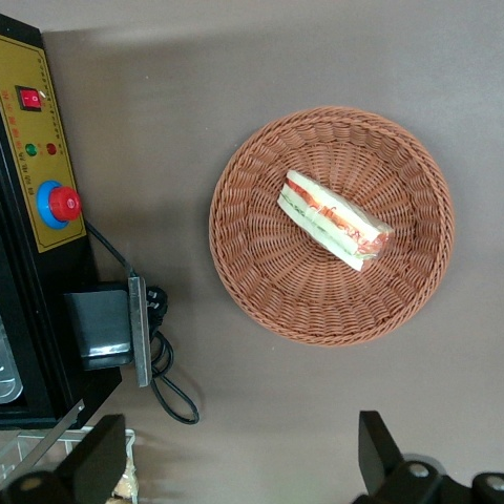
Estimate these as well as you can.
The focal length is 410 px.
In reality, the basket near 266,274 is 11in wide.
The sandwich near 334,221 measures 2in across.
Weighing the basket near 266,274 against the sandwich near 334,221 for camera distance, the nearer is the sandwich.
